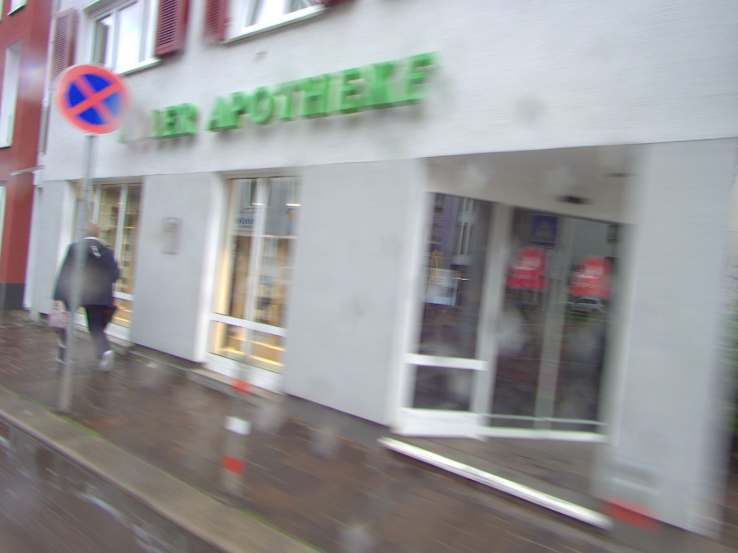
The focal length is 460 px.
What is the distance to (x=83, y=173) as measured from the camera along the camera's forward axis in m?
7.34

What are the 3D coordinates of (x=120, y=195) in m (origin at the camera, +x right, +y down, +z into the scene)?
(-3.84, -1.21, 7.16)

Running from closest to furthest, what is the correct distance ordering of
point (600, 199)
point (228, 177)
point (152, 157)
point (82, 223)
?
point (600, 199)
point (228, 177)
point (152, 157)
point (82, 223)

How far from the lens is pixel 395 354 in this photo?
379 centimetres

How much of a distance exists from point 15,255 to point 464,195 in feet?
30.3

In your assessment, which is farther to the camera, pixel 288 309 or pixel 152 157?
pixel 152 157

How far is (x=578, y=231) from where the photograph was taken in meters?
7.87

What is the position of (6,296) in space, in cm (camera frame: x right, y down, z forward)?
(-705, 37, 900)

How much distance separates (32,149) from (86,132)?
6.80 meters

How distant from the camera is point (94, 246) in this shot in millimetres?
5481

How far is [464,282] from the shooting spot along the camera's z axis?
30.1 ft

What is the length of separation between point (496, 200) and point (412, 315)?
1.27 m

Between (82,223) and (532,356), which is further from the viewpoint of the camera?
(82,223)

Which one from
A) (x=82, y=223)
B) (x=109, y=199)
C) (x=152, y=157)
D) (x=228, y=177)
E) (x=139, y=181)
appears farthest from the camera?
(x=109, y=199)

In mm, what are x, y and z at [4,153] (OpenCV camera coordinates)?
(-7352, -2382, 9423)

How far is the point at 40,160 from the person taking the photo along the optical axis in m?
9.15

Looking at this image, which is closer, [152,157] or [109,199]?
[152,157]

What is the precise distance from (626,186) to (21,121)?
10.5m

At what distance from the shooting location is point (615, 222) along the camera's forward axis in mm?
4321

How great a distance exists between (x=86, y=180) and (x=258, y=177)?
156 inches

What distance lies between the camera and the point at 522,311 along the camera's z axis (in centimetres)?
672

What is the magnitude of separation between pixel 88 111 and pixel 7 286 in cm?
698

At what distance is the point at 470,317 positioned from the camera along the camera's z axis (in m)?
7.32
